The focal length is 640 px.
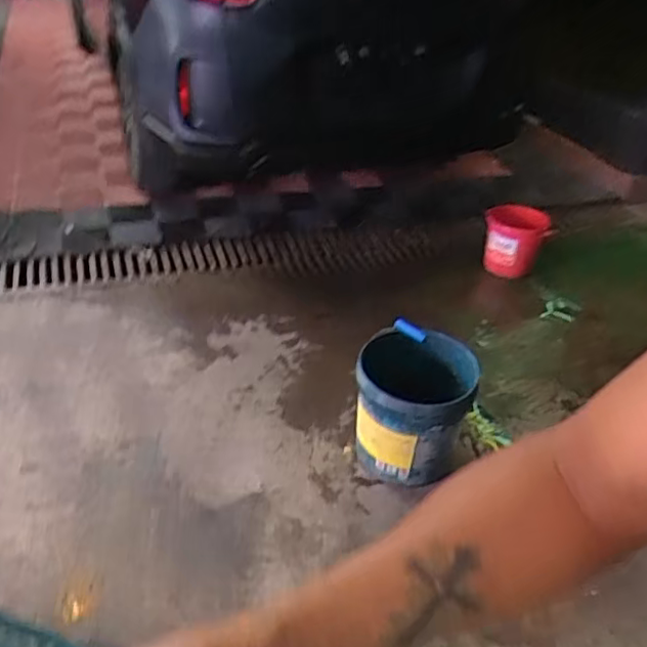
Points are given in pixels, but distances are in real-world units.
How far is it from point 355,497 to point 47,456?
33.81 inches

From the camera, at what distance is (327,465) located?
1760 millimetres

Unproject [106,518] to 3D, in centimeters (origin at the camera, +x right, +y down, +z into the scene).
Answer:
(-54.6, 49.2, 162.0)

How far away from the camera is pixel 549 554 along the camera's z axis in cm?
42.7

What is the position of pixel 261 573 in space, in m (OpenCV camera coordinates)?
(-0.144, 0.580, 1.488)

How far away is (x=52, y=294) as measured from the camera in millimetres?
2712

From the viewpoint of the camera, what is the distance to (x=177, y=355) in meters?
2.080

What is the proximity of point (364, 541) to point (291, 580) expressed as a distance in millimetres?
233

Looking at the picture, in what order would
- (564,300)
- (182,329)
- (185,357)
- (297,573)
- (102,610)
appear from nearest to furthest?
1. (102,610)
2. (297,573)
3. (185,357)
4. (182,329)
5. (564,300)

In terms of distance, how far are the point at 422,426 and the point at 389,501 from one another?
0.248 m

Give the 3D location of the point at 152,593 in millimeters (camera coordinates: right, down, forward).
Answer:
(-375, 590, 1403)

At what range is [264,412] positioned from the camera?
76.38 inches

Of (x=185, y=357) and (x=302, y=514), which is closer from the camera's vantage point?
(x=302, y=514)

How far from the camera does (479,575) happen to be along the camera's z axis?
0.419 metres

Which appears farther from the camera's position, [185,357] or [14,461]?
[185,357]

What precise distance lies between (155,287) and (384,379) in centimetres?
146.1

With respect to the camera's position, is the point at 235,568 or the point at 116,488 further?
the point at 116,488

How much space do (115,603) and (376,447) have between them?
0.705 metres

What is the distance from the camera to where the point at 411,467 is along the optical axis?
1670 mm

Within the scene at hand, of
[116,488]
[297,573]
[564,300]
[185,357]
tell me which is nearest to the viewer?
[297,573]

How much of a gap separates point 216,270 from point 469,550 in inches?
101.72

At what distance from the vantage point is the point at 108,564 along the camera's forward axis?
1400 millimetres

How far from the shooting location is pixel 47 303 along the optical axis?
2.525m
